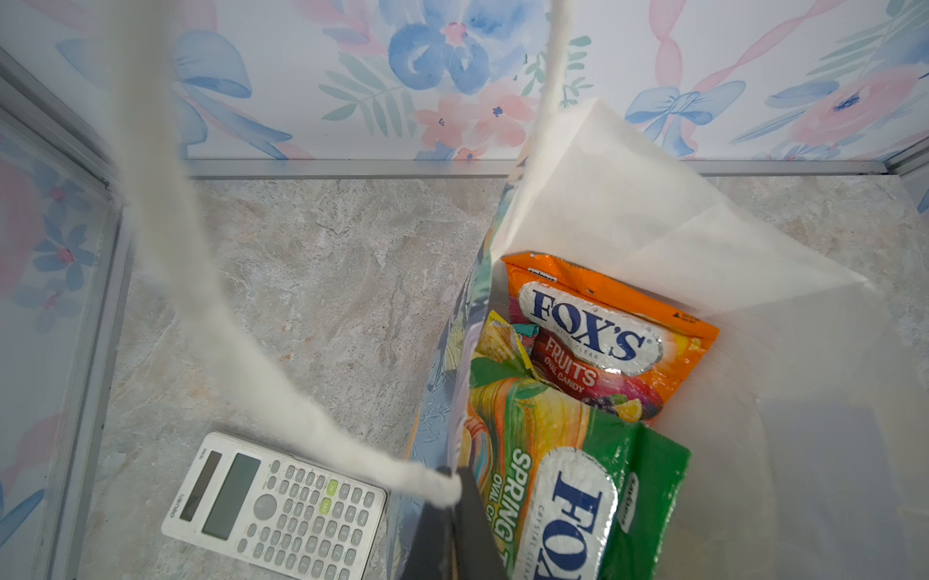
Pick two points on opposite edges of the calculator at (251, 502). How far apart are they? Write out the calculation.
Physical size ≈ 16.8 cm
Opposite edges: (183, 480), (372, 543)
Size in the image = √((372 − 183)² + (543 − 480)²) = 199 px
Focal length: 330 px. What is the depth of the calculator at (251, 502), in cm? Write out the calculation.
Distance from the camera = focal length × physical size ÷ size in the image = 330 × 16.8 ÷ 199 = 27.9 cm
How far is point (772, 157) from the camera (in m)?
0.520
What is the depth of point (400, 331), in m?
0.351
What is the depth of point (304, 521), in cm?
27.7
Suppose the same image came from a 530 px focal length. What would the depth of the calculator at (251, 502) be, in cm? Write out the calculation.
Distance from the camera = focal length × physical size ÷ size in the image = 530 × 16.8 ÷ 199 = 44.7 cm
